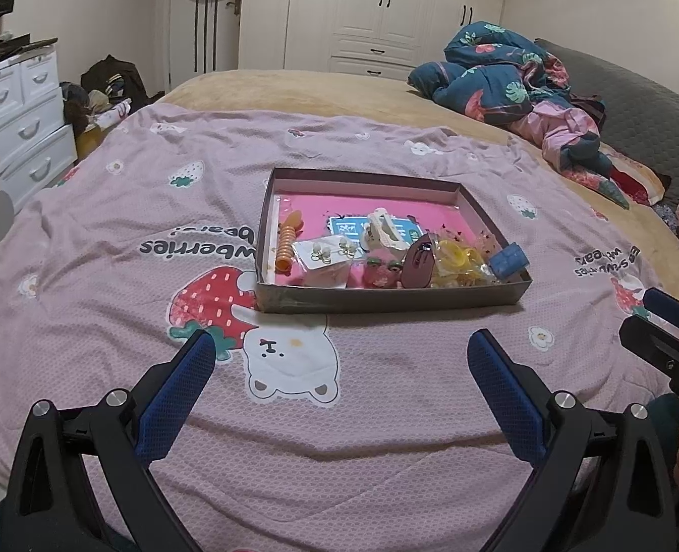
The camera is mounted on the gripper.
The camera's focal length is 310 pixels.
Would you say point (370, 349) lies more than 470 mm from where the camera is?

No

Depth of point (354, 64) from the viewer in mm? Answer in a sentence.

It's 2233 mm away.

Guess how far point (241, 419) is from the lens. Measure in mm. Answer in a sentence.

Its depth is about 202 mm.

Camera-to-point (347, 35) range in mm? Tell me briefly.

2034 mm from the camera.

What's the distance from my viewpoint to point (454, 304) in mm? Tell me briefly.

307 mm.

